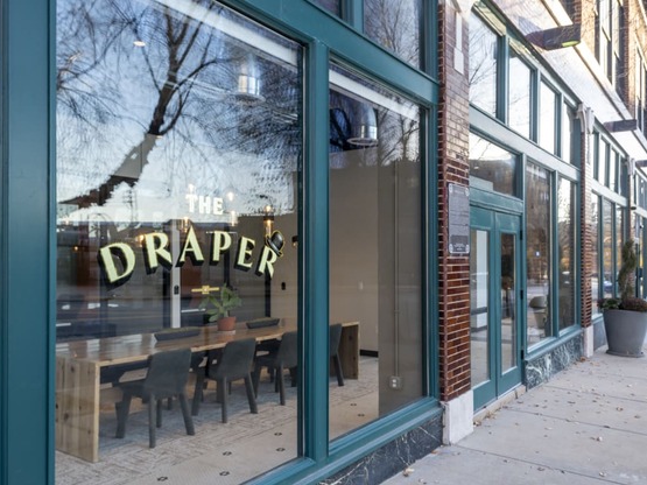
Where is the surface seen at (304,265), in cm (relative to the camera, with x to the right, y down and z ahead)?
(-12, 15, 397)

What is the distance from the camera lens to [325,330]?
4.07m

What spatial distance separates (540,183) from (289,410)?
5750mm

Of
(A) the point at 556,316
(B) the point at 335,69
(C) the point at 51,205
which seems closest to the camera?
(C) the point at 51,205

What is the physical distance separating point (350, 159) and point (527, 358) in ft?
11.3

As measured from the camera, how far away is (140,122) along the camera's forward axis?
6.04 m

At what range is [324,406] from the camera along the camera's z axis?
4.03 m

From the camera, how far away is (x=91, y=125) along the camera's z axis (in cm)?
474

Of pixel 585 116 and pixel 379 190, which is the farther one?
pixel 585 116

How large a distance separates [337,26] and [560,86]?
6065 millimetres

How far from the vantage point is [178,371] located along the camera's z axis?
4.94 metres

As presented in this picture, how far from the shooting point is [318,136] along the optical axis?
404cm

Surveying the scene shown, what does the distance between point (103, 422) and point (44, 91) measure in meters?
2.86

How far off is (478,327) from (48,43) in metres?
5.15

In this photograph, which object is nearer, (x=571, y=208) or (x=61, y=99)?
(x=61, y=99)

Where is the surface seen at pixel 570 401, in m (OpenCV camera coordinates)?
(2.89, 1.86, 6.97)

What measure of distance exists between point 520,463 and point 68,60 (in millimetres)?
4395

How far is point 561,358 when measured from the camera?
883cm

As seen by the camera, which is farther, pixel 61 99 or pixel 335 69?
pixel 335 69

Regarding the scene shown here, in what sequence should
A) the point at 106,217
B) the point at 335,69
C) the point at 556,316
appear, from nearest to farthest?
1. the point at 335,69
2. the point at 106,217
3. the point at 556,316

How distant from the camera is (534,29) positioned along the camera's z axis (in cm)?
777

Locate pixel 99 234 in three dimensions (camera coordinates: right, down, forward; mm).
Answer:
(-1844, -62, 5050)

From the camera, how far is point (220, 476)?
12.8 ft
